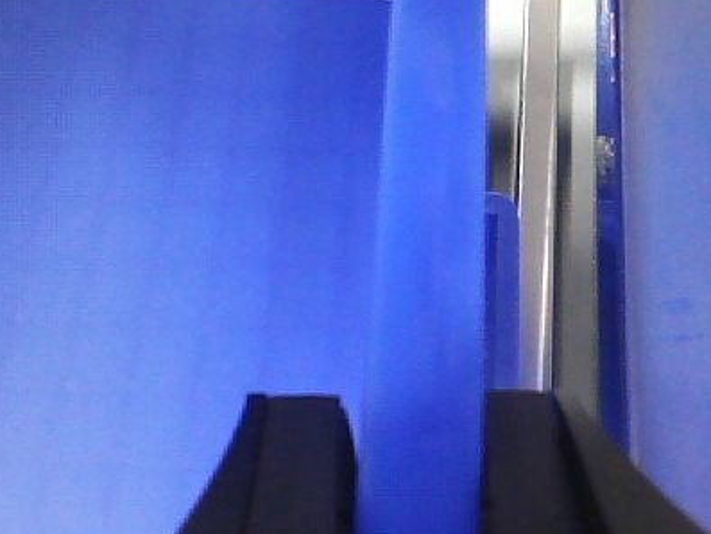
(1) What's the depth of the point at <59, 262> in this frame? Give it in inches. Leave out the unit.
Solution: 11.6
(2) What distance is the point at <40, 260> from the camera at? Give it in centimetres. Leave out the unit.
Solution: 29.6
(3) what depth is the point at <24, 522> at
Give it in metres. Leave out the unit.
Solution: 0.269
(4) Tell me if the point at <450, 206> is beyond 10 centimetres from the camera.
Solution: Yes
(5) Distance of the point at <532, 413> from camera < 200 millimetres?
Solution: Yes
